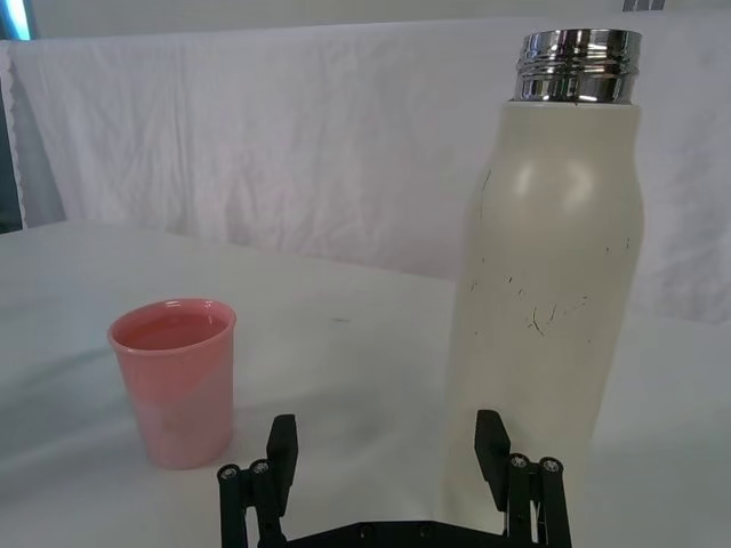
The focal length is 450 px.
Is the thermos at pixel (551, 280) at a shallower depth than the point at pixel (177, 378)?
yes

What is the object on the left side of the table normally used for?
Holding a drink

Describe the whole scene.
A pink cup and a tall cream bottle with a shiny silver top stand on a white table, with the cup on the left and the bottle on the right. A pale cloth hangs behind them. The two black fingers of a gripper reach in from the bottom of the view.

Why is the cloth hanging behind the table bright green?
The cloth behind the table isn't green; it is white.

